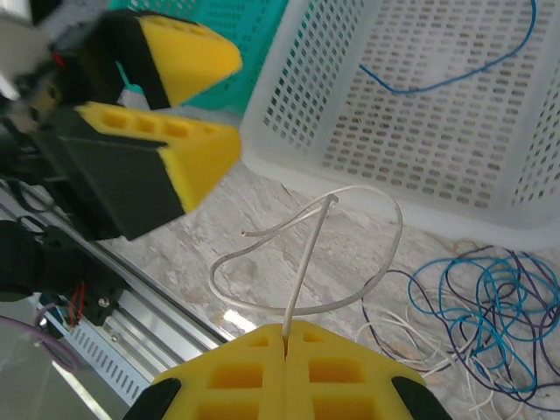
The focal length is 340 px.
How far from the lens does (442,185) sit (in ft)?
1.08

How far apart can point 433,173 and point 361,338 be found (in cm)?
17.6

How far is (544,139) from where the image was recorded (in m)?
0.27

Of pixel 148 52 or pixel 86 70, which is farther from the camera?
pixel 148 52

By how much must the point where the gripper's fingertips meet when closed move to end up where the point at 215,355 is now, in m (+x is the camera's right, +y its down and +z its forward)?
(-0.015, -0.004, -0.020)

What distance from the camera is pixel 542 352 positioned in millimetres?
275

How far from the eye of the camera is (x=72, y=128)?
12.4 cm

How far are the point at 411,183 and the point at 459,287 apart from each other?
10.7 centimetres

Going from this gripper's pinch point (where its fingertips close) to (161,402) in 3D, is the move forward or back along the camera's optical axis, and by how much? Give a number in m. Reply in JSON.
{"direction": "back", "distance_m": 0.036}

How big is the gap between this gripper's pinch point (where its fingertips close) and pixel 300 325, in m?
0.009

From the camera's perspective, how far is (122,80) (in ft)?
0.71

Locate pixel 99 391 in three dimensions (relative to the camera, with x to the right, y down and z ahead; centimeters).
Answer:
(-23.7, 23.7, 44.1)

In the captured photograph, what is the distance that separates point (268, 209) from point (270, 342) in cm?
32.6

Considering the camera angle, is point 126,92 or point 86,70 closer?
point 86,70

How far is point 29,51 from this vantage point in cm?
16.3

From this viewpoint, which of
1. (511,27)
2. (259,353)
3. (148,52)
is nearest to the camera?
(259,353)

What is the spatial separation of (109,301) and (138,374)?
0.10 metres

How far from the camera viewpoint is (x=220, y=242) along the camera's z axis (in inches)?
16.50

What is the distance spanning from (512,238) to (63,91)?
0.27 metres

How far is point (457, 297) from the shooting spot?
1.007ft

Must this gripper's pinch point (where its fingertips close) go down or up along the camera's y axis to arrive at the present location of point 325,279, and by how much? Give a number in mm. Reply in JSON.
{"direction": "down", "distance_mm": 37}

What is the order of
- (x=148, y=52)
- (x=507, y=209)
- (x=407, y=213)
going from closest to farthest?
1. (x=148, y=52)
2. (x=407, y=213)
3. (x=507, y=209)

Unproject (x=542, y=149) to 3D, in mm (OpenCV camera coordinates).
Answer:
(209, -49, 270)

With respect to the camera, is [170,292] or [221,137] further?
[170,292]

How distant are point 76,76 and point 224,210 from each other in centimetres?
26.3

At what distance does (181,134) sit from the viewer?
14.4cm

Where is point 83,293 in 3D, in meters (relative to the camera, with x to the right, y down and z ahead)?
(-0.274, 0.115, 0.470)
